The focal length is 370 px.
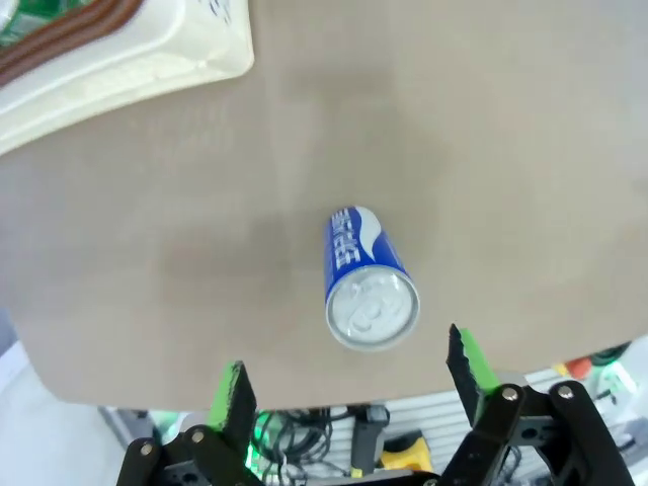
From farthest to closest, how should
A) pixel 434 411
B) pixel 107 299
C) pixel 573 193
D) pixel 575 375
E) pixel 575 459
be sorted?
pixel 434 411 → pixel 575 375 → pixel 107 299 → pixel 573 193 → pixel 575 459

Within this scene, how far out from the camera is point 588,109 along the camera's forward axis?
276mm

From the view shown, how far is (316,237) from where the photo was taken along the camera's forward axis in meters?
0.320

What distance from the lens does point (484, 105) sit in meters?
0.280

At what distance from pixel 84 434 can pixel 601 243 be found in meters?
1.989

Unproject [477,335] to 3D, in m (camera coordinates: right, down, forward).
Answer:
(0.161, 0.091, 0.358)

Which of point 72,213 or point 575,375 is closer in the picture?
point 72,213

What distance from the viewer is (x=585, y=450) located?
61mm

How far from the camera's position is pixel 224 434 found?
0.098 metres

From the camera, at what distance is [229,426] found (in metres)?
0.102

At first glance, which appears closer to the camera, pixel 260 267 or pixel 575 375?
pixel 260 267

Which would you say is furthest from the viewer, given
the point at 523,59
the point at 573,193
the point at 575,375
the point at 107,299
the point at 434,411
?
the point at 434,411

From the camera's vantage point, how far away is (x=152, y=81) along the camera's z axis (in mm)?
217

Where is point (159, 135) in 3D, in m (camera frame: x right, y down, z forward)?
(-0.143, -0.099, 0.286)

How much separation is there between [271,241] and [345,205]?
0.237 feet

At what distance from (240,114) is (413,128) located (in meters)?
0.143

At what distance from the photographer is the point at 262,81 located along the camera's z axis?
0.274 m

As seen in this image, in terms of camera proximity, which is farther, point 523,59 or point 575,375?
point 575,375

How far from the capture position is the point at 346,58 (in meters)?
0.268

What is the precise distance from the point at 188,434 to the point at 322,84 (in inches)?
10.37

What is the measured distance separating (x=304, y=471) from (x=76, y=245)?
20.23 inches

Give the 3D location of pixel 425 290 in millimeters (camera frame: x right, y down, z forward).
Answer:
(96, 39, 339)

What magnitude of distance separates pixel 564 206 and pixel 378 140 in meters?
0.201
